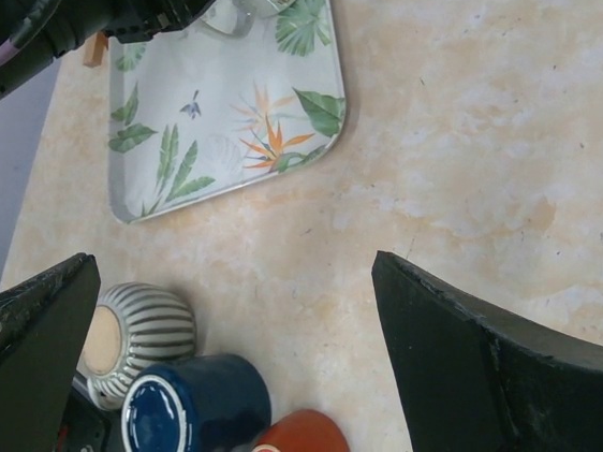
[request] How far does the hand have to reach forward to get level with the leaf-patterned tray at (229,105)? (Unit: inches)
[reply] ~11.2 inches
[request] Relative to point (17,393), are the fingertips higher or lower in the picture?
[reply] higher
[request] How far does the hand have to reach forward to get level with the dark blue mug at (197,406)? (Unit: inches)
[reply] ~0.6 inches
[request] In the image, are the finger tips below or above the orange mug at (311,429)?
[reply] above
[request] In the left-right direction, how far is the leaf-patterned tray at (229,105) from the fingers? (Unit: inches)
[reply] left 0.5 inches
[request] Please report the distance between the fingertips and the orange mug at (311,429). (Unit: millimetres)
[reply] ~230 millimetres
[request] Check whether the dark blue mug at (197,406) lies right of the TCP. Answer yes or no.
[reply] no
